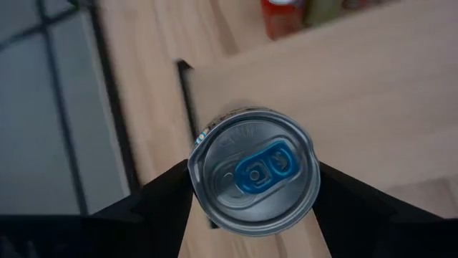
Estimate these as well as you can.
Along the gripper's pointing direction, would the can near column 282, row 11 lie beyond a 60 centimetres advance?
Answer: no
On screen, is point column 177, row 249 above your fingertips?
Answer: no
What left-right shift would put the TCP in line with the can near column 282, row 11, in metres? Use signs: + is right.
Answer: +0.059
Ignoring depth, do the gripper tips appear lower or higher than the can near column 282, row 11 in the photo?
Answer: lower
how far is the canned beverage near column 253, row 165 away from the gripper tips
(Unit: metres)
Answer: 0.023
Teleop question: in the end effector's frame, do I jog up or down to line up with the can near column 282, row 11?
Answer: up
